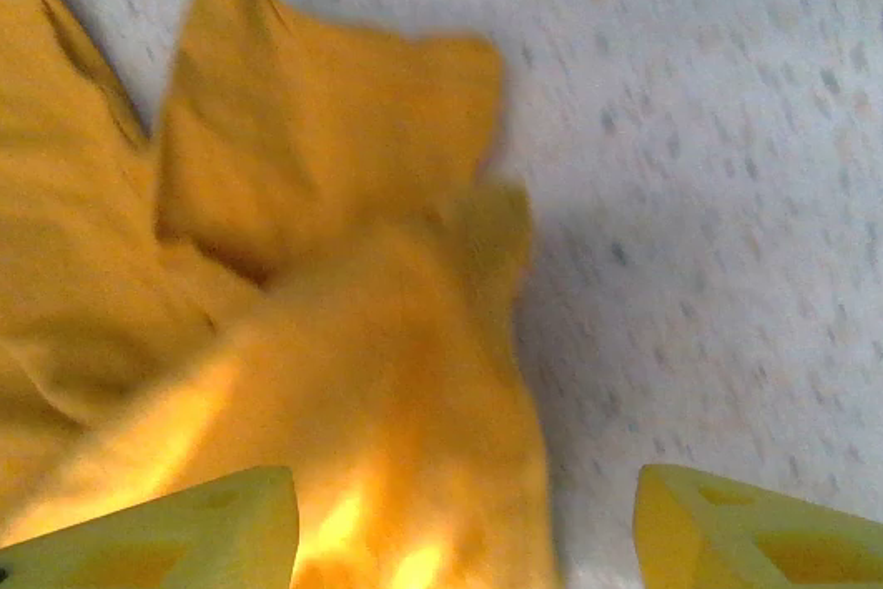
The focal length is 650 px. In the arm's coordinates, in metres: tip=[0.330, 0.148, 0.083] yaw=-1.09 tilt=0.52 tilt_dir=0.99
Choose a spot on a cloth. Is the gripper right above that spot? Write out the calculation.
Cloth: at (243, 280)
Going straight down, the gripper lands at: (541, 392)
Error right in the image ≈ -0.068 m
Error up in the image ≈ 0.030 m
Image right, in the arm's axes = (cos(yaw), sin(yaw)) = (cos(-1.09), sin(-1.09)) = (0.462, -0.887)
Image up, in the arm's axes = (-sin(yaw), cos(yaw)) = (0.887, 0.462)
Move = error right × image right + error up × image up = -0.068 × (0.462, -0.887) + 0.030 × (0.887, 0.462) = (-0.005, 0.074) m
Target = tip + move = (0.330, 0.148) + (-0.005, 0.074) = (0.325, 0.222) m
Length of the move = √((-0.005)² + 0.074²) = 0.074 m
Lined up (within 0.02 m)? 0.074 ≥ 0.02, so no
